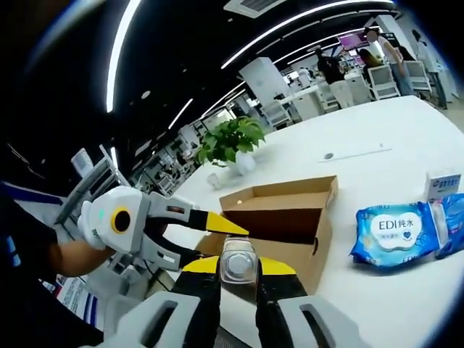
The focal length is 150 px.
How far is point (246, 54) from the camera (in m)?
3.678
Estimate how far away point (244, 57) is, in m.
3.802
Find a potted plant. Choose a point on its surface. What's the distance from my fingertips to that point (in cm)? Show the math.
Where the fingertips would meet: at (251, 248), depth ≈ 12.8 cm
Potted plant: at (228, 144), depth ≈ 70.7 cm
Ahead = object depth − fingertip depth = 70.7 − 12.8 = 57.9 cm
Right of the fingertips ≈ -6.1 cm
Down from the fingertips ≈ -25.2 cm
Total distance = √(ahead² + right² + down²) = √(57.9² + (-6.1)² + (-25.2)²) = 63.4 cm
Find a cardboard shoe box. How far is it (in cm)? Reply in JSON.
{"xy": [284, 217], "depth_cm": 30.5}
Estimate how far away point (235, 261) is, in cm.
10.4
